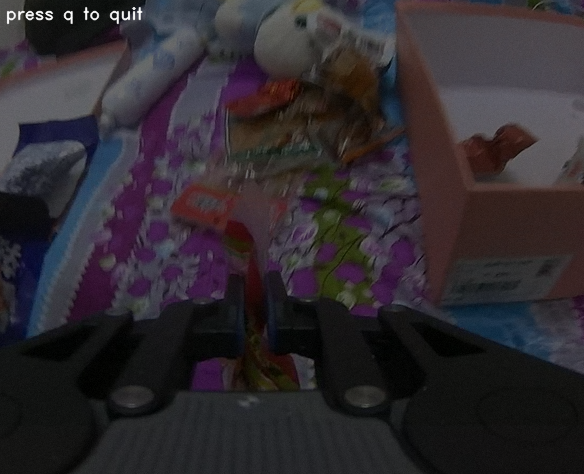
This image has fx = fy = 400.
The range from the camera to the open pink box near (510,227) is 20.9cm.
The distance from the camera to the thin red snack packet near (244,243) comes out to 12.6cm.
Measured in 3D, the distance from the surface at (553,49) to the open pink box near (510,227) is 39.7cm.
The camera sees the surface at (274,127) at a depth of 41.5cm.
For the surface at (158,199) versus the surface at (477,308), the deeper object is the surface at (158,199).
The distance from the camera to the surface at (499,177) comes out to 36.5cm.
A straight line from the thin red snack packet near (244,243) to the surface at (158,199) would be 29.0cm long.
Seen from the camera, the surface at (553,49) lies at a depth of 41.6cm.
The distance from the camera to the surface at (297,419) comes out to 5.6cm.
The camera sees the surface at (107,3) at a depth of 65.9cm.
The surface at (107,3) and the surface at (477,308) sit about 84.6cm from each other.
